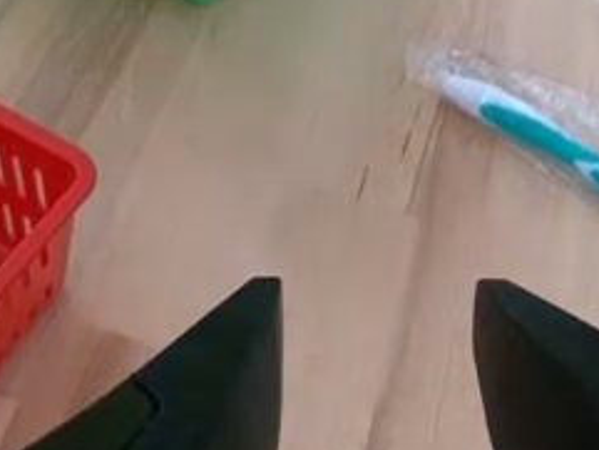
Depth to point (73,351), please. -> 227 millimetres
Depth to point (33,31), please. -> 283 millimetres
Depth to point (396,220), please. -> 257 millimetres
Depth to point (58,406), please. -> 220 millimetres
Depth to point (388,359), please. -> 234 millimetres
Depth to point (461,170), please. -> 268 millimetres
